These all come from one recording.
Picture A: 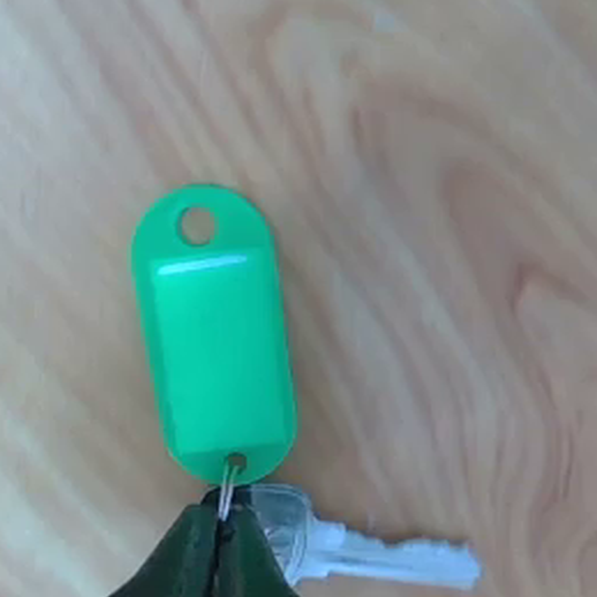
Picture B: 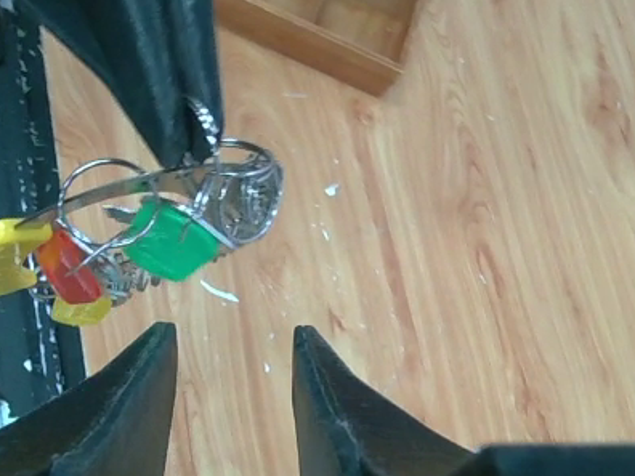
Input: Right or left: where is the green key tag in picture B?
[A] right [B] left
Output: B
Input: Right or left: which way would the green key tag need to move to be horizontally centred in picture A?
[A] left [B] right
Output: B
